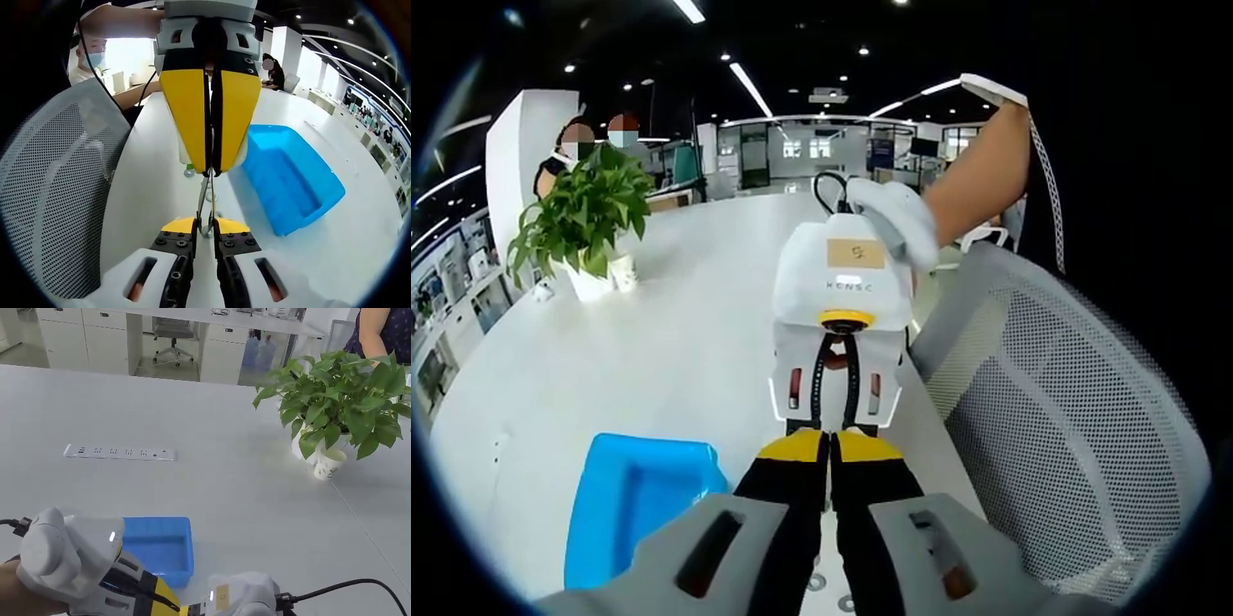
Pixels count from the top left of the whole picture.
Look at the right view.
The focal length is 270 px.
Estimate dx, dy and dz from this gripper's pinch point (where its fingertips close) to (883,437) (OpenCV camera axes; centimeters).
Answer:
(5.0, 6.1, 10.9)

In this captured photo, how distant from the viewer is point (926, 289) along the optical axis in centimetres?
197.6

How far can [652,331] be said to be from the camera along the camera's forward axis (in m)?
0.360

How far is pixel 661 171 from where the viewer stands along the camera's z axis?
4219 millimetres

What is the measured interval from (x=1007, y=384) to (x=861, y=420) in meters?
0.169

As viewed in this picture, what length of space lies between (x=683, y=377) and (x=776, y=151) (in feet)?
19.013

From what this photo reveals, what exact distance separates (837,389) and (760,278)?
12.15 inches

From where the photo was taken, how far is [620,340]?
335 millimetres

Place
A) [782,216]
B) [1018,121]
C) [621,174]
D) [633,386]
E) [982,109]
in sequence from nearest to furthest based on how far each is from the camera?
[1018,121]
[633,386]
[621,174]
[782,216]
[982,109]

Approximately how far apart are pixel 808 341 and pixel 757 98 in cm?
568.3

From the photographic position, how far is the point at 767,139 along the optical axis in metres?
4.801

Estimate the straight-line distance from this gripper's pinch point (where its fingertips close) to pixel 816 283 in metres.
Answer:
0.078

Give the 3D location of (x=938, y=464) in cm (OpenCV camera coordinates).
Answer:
(9.9, 13.8, 19.6)

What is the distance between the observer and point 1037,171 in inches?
7.50

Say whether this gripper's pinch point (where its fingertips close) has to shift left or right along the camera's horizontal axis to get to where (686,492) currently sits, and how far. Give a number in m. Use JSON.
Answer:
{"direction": "left", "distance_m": 0.120}

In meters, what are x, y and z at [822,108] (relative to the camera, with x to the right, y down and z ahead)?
(-0.075, -4.253, 4.616)

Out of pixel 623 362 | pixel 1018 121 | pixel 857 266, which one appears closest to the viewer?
pixel 857 266

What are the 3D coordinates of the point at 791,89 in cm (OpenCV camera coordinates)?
(-65.9, -420.6, 390.4)

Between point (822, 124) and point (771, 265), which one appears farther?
point (822, 124)

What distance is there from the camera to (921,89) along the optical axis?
11.488 ft

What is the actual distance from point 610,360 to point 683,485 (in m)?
0.244

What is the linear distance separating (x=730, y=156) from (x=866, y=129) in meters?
2.948

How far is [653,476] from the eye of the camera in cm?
17.0

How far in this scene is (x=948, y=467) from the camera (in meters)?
0.191

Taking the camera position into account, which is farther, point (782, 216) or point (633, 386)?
point (782, 216)

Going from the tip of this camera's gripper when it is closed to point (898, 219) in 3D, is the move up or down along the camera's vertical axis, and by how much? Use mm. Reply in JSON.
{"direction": "up", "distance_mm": 113}
